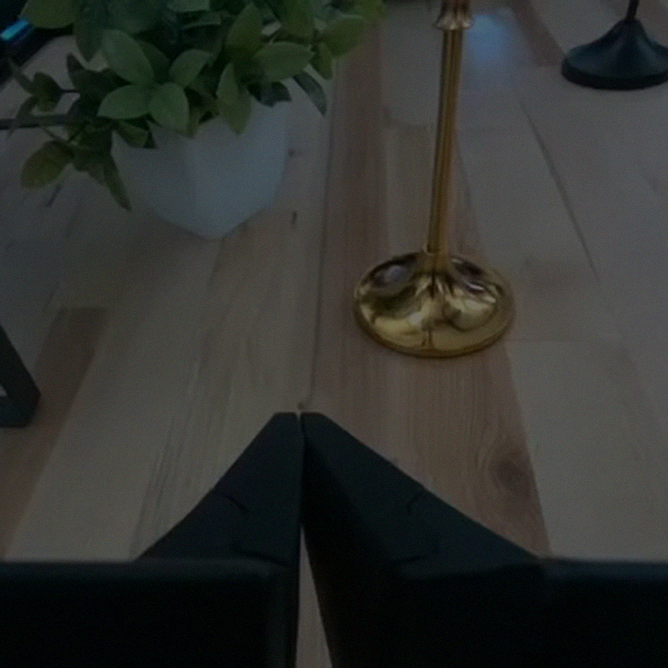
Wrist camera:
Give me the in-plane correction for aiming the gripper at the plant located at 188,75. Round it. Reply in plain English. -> 3 centimeters to the left and 7 centimeters up in the gripper's frame.
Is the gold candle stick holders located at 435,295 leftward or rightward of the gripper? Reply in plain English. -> Right, judging by the image.
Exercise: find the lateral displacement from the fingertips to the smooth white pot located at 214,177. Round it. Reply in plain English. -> I'd say 3 centimeters to the left.
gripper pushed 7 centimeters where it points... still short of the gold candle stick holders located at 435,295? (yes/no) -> Yes
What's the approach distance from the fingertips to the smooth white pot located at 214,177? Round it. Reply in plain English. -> Roughly 22 centimeters ahead of the tips.
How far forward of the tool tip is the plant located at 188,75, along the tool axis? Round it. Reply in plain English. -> 16 centimeters forward.
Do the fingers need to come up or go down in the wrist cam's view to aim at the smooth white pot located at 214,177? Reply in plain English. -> Move the hand up.
